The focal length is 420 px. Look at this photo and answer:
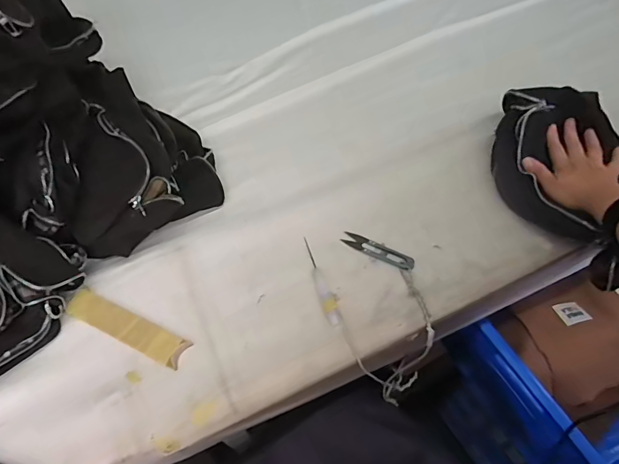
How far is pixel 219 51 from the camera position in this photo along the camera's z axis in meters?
1.148

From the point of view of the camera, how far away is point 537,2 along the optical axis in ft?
3.702

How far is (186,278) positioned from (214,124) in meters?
0.286

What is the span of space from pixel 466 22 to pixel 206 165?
101.8 centimetres

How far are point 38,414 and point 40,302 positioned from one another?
127 millimetres

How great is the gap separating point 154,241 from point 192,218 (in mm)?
63

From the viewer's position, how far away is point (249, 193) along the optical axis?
2.135ft

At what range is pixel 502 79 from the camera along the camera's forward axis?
1.240m

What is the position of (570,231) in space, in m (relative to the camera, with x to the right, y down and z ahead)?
(0.335, -0.001, 0.542)

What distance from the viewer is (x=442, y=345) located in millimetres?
809

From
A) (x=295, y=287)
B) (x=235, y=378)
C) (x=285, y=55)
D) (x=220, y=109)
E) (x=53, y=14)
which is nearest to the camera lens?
(x=235, y=378)

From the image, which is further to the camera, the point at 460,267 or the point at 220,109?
the point at 220,109

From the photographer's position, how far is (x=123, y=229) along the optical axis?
0.540m

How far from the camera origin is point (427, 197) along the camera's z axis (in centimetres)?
62.5

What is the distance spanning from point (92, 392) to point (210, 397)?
0.133 m

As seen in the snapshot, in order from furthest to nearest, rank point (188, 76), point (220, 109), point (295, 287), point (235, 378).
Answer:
point (188, 76)
point (220, 109)
point (295, 287)
point (235, 378)

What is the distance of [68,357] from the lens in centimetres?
49.0

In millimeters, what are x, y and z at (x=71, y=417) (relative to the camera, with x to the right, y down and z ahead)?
(-260, 203, 445)

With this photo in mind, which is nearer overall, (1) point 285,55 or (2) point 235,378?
(2) point 235,378

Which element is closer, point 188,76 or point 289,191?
point 289,191

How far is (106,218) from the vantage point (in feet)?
1.776

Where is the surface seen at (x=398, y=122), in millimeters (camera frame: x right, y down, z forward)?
(151, -187, 724)

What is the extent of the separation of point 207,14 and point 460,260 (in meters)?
0.937
